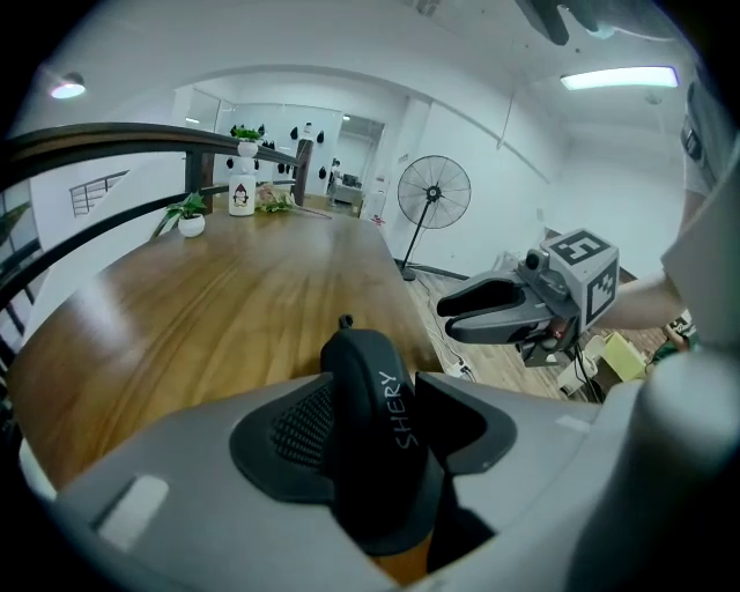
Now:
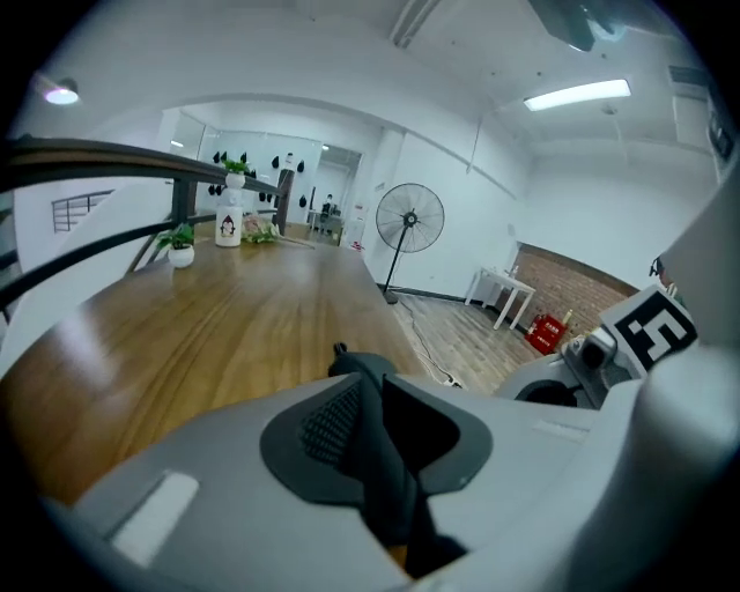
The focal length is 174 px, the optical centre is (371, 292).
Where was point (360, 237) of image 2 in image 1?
[380, 210]
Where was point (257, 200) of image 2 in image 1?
[276, 172]
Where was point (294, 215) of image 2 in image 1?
[313, 187]
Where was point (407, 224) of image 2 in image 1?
[430, 199]
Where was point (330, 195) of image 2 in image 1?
[350, 166]
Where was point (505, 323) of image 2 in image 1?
hidden
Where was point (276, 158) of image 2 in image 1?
[295, 130]
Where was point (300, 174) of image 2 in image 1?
[319, 144]
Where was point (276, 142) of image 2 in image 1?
[295, 113]
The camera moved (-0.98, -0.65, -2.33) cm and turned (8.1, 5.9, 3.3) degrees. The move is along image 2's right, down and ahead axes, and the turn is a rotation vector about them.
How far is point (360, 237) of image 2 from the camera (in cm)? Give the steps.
Match in image 1: (380, 210)
Lens distortion: small
With the camera's turn undone = (380, 210) rotated by (-8.1, -5.9, -3.3) degrees = (358, 238)
Parallax in x = 358 - 360 = -2 px, too small to triangulate
Estimated depth ~ 302.2 cm
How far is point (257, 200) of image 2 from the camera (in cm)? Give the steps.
Match in image 1: (276, 172)
Lens distortion: too large to triangulate
Estimated depth ~ 271.0 cm
